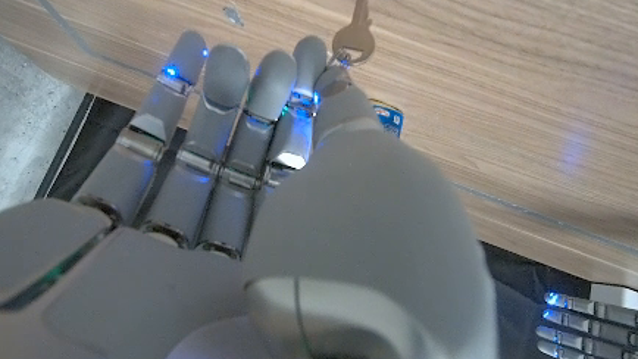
Tell me the distance from the viewpoint to pixel (x=12, y=169). In centimetres, please. Digits only.
Answer:
63.7
Report the point-to-point distance between pixel (x=499, y=22) and pixel (x=47, y=144). In centimetres, please. Digits only.
Answer:
92.5
Camera-to-pixel (x=582, y=253) range, in centimetres? Digits only.
Answer:
64.0
